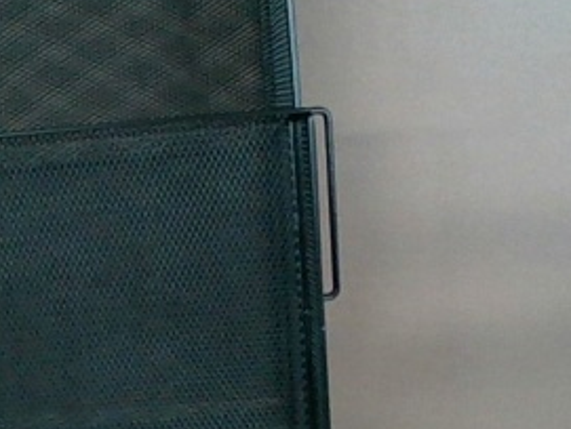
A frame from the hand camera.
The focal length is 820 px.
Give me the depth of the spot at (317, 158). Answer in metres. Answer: about 0.390 metres
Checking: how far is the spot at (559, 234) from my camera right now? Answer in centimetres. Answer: about 55.0 centimetres
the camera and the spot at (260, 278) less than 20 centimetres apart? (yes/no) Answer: no
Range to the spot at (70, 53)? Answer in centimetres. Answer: about 48.8 centimetres
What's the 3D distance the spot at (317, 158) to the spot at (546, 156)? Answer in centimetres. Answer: about 21.0 centimetres
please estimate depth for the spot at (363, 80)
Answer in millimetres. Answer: about 519 millimetres
